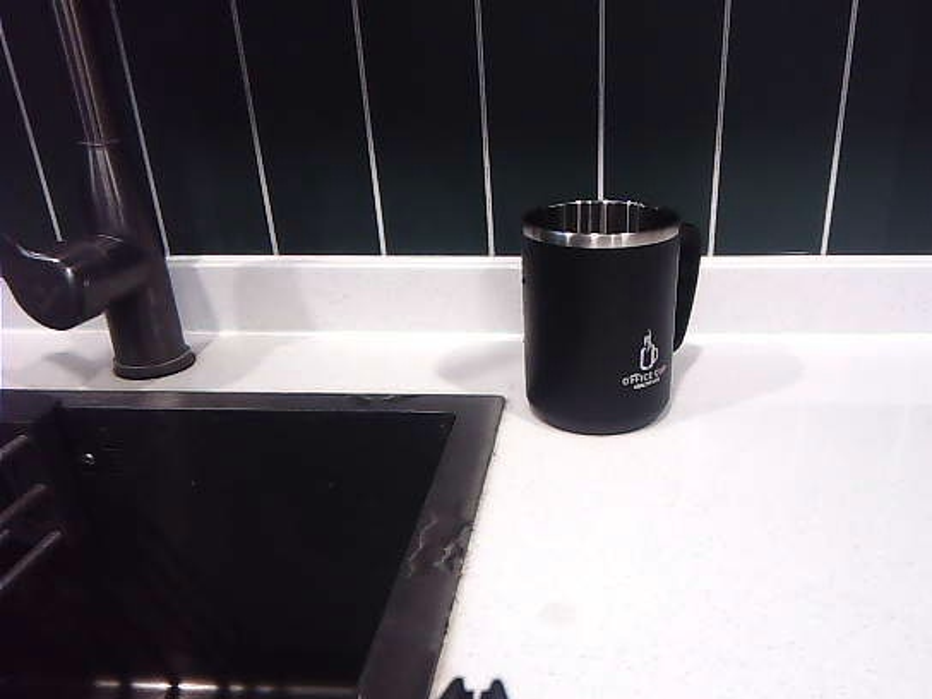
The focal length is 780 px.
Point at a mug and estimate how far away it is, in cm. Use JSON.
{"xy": [610, 266], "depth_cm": 37.5}
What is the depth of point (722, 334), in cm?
55.6
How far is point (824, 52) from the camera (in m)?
0.487
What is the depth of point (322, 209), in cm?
54.3
